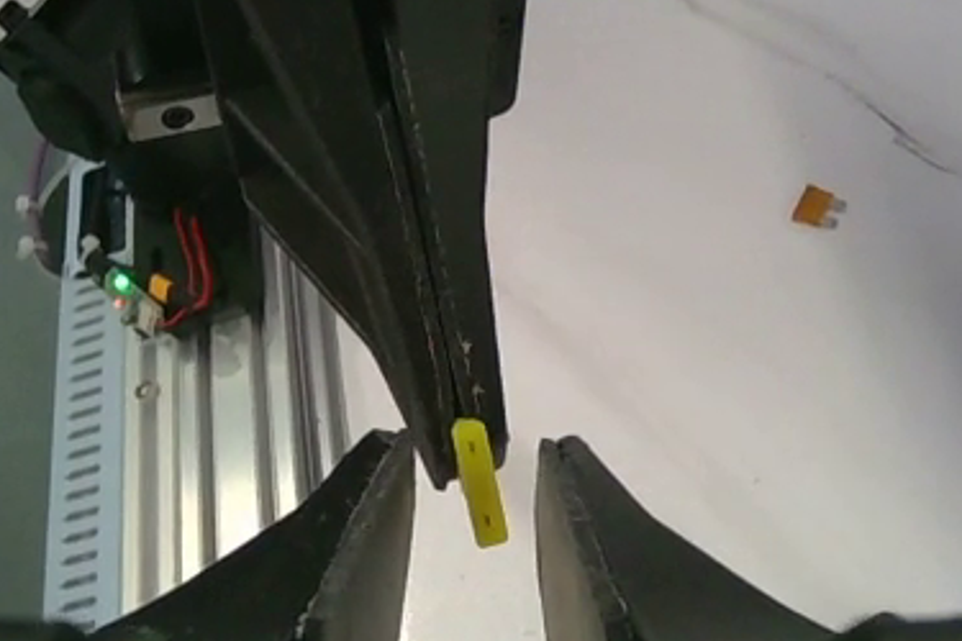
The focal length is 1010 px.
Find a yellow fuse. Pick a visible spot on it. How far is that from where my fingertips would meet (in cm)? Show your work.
Where the fingertips would meet: at (453, 454), depth ≈ 14.9 cm
Yellow fuse: at (475, 465), depth ≈ 16.1 cm
Ahead = object depth − fingertip depth = 16.1 − 14.9 = 1.2 cm
Right of the fingertips ≈ 0.3 cm
Down from the fingertips ≈ 0.3 cm
Distance = √(ahead² + right² + down²) = √(1.2² + 0.3² + 0.3²) = 1.3 cm
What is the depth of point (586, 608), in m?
0.086
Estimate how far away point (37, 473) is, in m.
0.501
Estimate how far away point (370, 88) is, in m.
0.151
